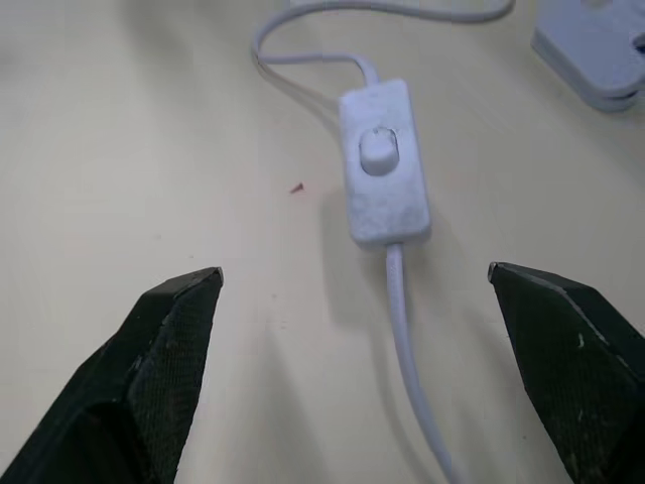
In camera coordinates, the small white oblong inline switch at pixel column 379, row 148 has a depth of 5 inches.
